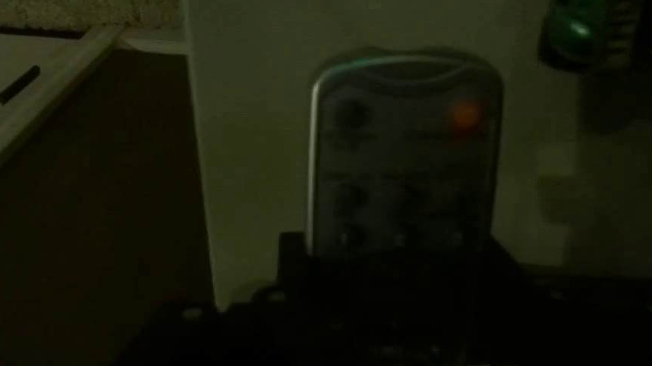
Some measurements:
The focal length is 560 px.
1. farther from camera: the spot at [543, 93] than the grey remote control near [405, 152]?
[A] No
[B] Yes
B
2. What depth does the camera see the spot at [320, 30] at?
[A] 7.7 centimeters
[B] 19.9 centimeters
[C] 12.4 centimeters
B
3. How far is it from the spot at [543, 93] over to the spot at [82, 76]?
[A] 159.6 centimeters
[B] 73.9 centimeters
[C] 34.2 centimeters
B
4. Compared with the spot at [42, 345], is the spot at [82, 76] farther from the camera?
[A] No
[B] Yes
B
